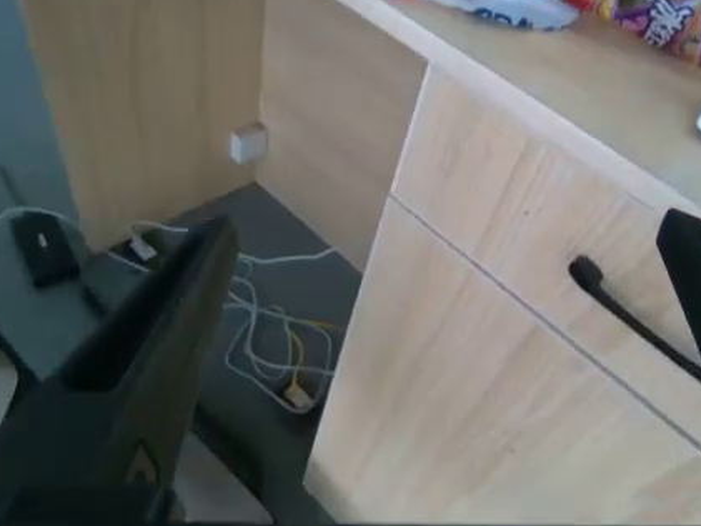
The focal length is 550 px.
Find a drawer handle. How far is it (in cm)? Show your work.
Pixel: (586, 273)
Endpoints: (573, 261), (694, 378)
Span in pixels = √((694 − 573)² + (378 − 261)²) = 168 px
Actual span ≈ 11.0 cm
Depth = focal length × actual span ÷ span in pixels = 550 × 11.0 ÷ 168 = 36.0 cm
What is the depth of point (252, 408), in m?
1.231
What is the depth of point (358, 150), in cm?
124.8
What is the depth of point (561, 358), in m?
0.461
